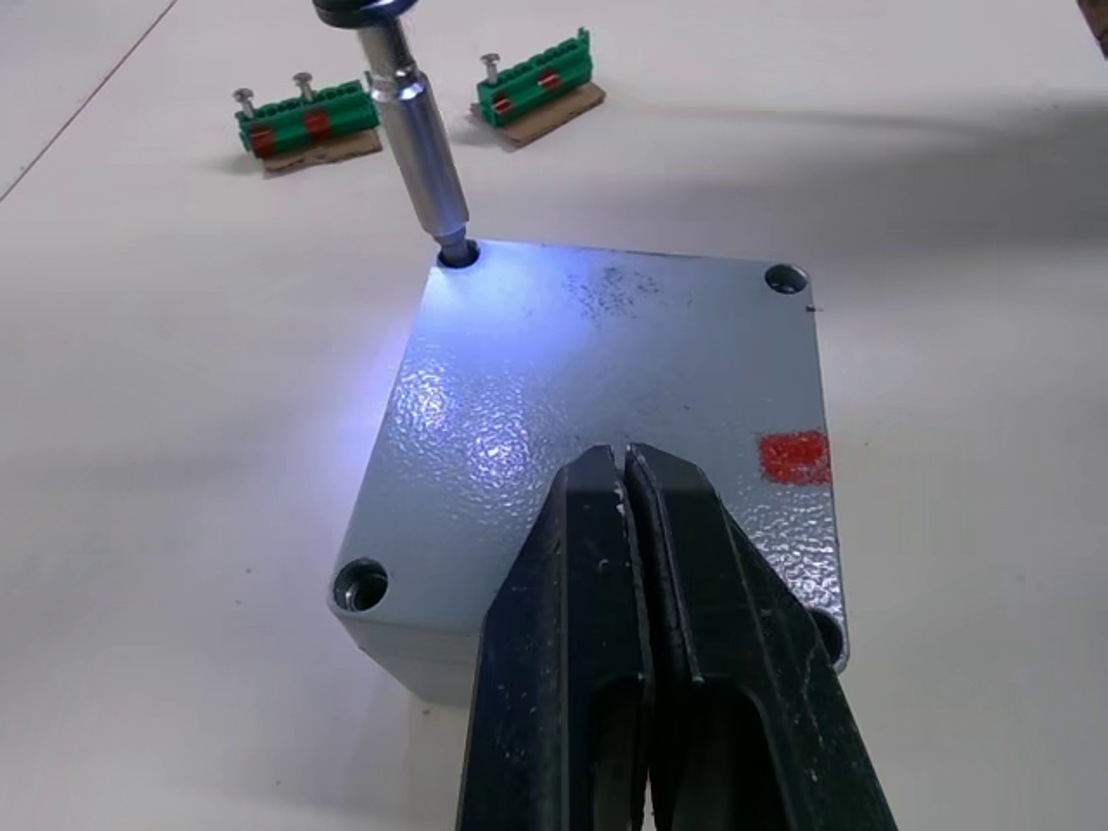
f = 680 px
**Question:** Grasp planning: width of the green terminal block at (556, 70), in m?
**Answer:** approx. 0.015m

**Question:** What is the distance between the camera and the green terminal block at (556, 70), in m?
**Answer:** approx. 0.243m

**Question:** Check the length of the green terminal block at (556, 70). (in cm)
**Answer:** approx. 4.7cm

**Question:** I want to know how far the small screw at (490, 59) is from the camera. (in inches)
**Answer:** approx. 8.9in

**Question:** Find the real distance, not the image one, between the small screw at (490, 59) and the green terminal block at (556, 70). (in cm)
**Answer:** approx. 2.8cm

